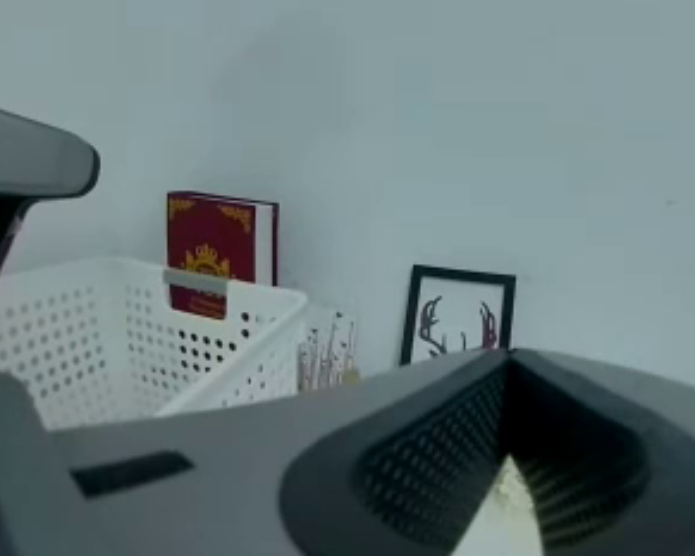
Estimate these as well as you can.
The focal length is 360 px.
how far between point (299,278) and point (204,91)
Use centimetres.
36.7 centimetres

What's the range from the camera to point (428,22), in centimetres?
44.6 centimetres

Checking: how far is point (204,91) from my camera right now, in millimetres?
624 millimetres

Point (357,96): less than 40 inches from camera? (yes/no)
yes

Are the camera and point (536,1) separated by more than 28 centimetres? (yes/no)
yes

